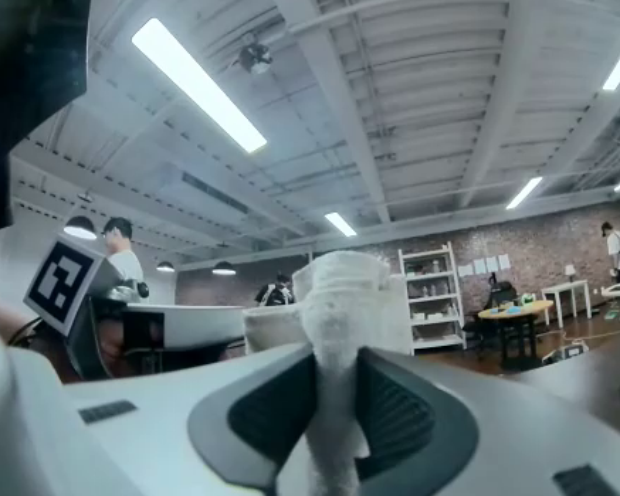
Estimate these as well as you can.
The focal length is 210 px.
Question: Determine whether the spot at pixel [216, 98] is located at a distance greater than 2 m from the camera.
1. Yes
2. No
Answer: 2

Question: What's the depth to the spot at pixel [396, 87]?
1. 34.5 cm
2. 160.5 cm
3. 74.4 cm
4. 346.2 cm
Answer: 2

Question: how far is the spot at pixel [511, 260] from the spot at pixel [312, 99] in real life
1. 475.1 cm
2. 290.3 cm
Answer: 1

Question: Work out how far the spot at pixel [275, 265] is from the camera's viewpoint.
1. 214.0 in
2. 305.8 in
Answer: 1

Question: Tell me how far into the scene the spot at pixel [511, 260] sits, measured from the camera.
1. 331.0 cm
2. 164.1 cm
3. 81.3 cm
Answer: 1

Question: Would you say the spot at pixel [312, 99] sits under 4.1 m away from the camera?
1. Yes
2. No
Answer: 1

